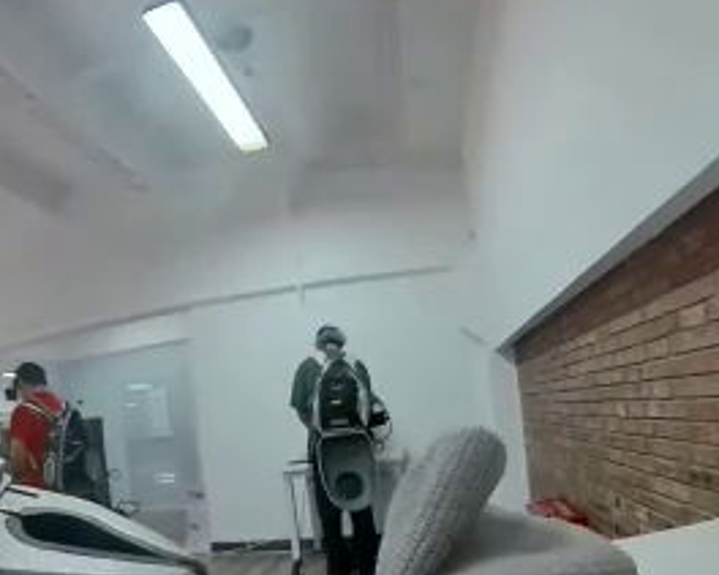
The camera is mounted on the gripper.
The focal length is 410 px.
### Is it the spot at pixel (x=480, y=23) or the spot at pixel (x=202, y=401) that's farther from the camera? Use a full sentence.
Depth comparison of the spot at pixel (x=480, y=23) and the spot at pixel (x=202, y=401): the farther is the spot at pixel (x=202, y=401).

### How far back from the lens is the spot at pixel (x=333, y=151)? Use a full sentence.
In this image, the depth of the spot at pixel (x=333, y=151) is roughly 3.63 m.

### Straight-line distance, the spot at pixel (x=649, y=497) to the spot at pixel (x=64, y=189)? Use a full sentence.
The estimated distance from the spot at pixel (x=64, y=189) to the spot at pixel (x=649, y=497) is 4.92 m.

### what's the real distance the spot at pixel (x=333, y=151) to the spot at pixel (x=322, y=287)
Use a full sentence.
The spot at pixel (x=322, y=287) lies at a distance from the spot at pixel (x=333, y=151) of about 1.18 m.

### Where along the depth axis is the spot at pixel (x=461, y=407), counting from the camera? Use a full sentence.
The distance between the lens and the spot at pixel (x=461, y=407) is 3.02 m.

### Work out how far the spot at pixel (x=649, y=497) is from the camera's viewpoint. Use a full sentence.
The spot at pixel (x=649, y=497) lies at roughly 1.00 m from the camera.

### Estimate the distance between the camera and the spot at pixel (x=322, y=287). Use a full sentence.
The spot at pixel (x=322, y=287) has a depth from the camera of 3.49 m.

